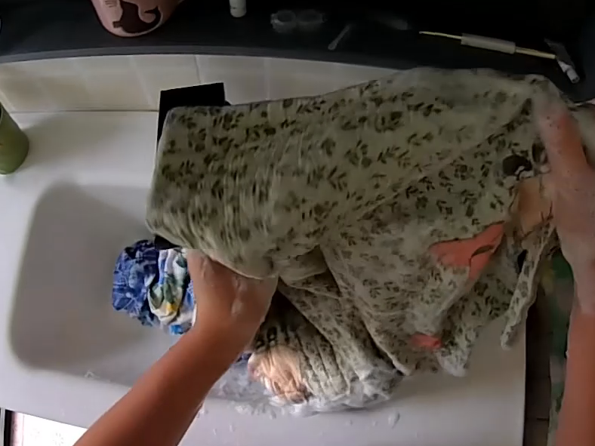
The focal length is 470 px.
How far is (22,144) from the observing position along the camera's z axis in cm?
66.4

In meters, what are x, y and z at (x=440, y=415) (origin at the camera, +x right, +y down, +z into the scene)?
(0.184, 0.250, 0.548)

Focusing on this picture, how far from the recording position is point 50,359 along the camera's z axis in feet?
1.938

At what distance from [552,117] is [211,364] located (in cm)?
26.6

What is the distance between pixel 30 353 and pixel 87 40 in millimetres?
442

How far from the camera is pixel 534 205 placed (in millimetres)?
267

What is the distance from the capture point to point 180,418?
1.016ft

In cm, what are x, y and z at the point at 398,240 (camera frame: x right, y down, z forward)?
(7.0, 1.2, 31.6)

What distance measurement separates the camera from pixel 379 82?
0.806 feet

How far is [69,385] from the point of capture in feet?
1.902

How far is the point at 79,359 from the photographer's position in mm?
610

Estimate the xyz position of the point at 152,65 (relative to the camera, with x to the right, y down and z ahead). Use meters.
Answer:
(-0.197, -0.214, 0.580)

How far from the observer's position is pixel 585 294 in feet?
0.829

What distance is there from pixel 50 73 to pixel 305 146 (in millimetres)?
551

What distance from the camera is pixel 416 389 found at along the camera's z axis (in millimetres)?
558
